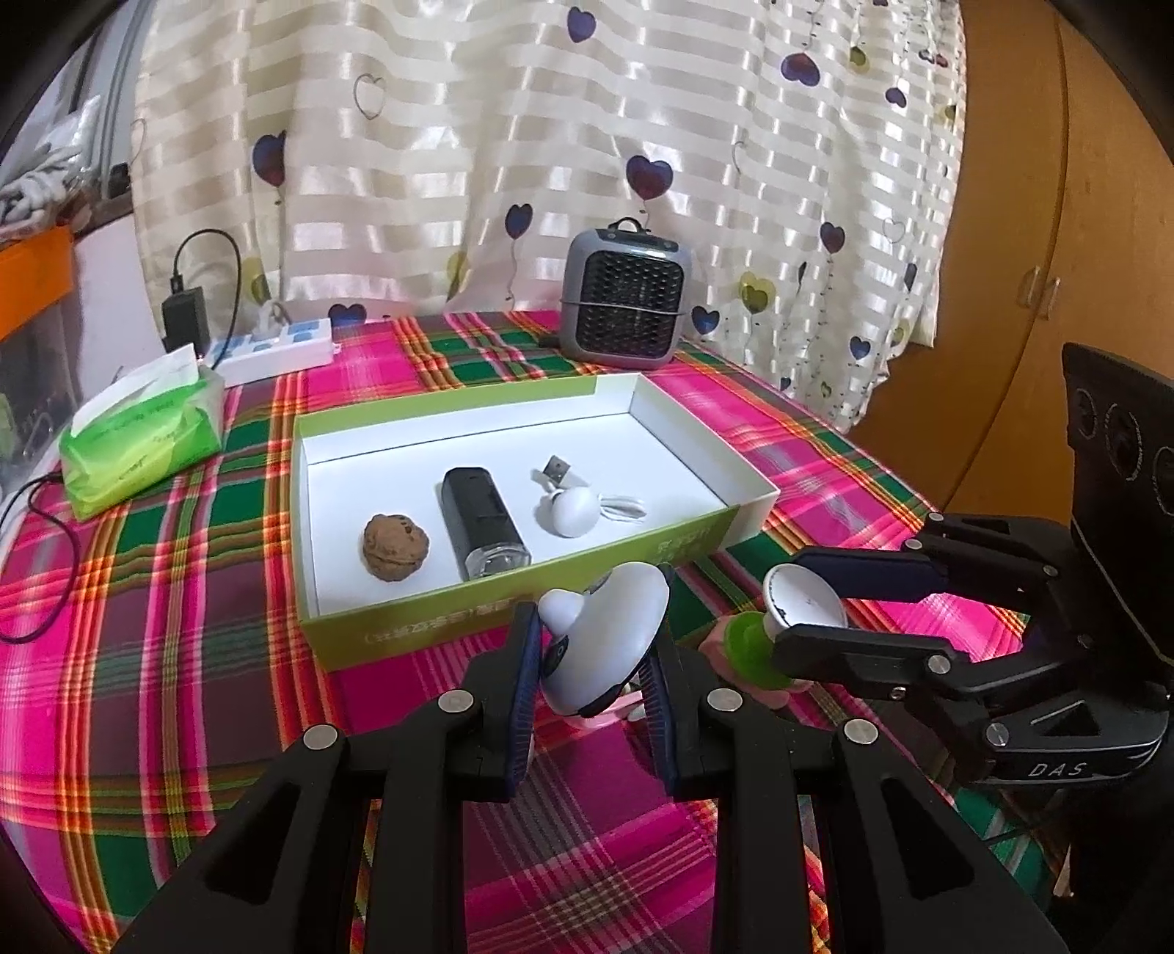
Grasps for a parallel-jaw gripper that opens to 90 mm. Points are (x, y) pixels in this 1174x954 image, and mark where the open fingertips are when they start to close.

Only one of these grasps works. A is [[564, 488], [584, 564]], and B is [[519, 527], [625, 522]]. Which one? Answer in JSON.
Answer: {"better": "B", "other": "blocked"}

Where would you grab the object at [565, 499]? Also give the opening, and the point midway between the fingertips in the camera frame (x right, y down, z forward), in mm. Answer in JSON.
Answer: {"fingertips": [[526, 542], [613, 506]], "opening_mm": 58, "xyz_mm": [-8, 13, 233]}

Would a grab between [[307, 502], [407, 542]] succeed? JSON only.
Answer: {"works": false, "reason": "finger_hits_object"}

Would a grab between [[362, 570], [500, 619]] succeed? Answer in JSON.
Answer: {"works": false, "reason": "blocked"}

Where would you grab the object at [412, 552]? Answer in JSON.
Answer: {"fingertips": [[333, 561], [468, 561]]}

